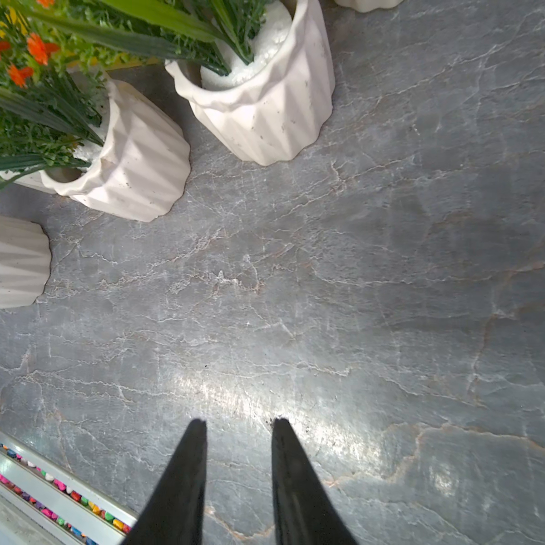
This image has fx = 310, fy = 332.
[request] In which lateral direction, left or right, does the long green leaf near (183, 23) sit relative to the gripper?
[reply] From what I can see, left.
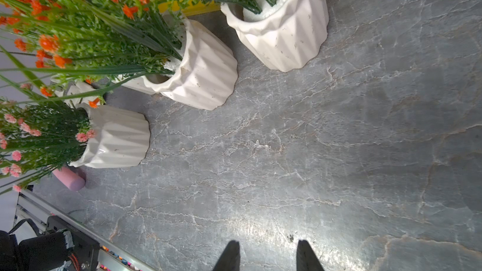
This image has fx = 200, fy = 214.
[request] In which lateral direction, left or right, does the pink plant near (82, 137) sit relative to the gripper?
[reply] From what I can see, left.
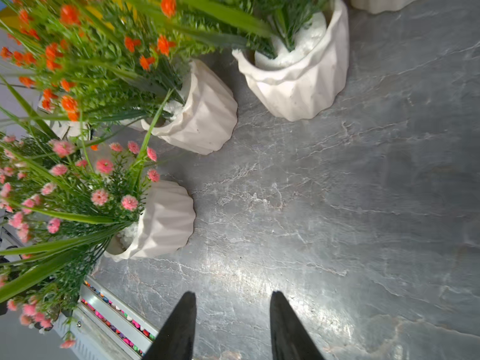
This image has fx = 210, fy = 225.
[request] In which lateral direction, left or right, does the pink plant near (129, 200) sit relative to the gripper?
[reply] From what I can see, left.
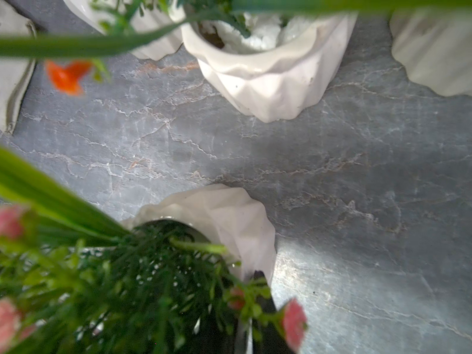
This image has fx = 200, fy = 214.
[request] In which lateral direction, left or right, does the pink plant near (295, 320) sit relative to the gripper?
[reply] From what I can see, right.
